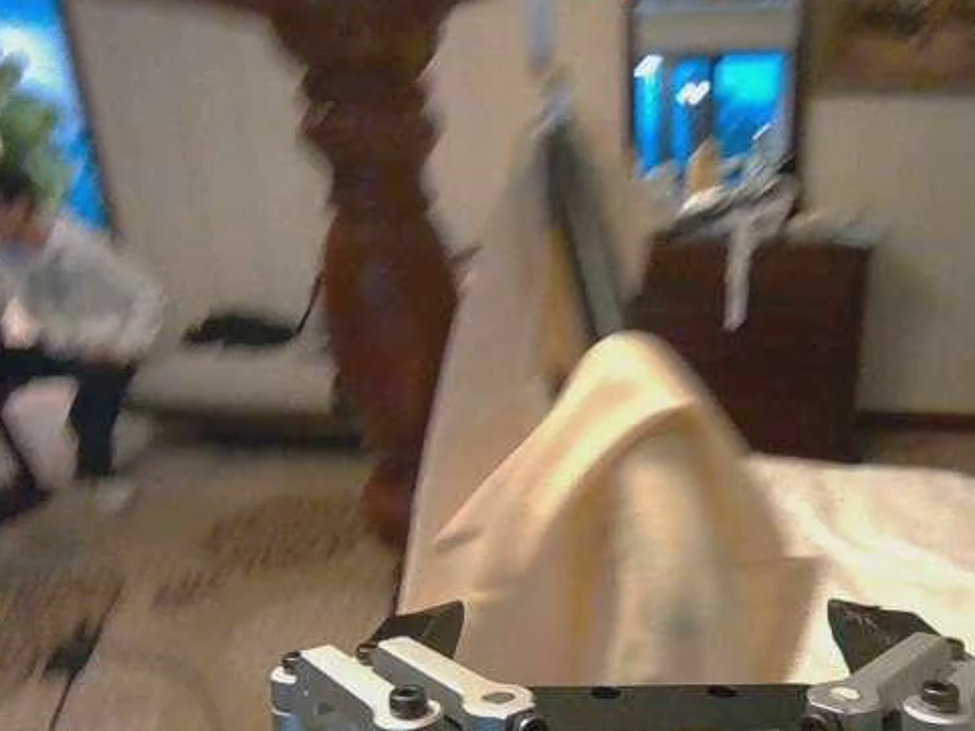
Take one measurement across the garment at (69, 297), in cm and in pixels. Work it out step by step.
Physical size ≈ 44.1 cm
Edge pixels: (32, 341), (113, 248)
Size in pixels = √((113 - 32)² + (341 - 248)²) = 123 px
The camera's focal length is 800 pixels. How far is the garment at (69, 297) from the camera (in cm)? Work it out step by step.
Distance = focal length × physical size / size in pixels = 800 × 44.1 / 123 = 286.8 cm
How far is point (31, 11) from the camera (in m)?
3.579
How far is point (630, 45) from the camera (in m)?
3.131
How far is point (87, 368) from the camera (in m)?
2.986
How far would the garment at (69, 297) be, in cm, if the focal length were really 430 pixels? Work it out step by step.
Distance = focal length × physical size / size in pixels = 430 × 44.1 / 123 = 154.2 cm
